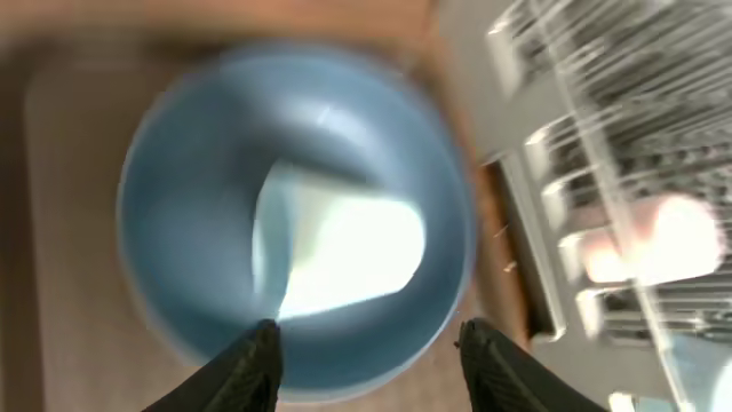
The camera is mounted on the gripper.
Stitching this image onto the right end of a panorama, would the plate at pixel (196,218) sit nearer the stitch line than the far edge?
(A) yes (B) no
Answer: A
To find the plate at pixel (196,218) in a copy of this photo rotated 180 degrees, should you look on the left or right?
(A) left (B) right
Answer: B
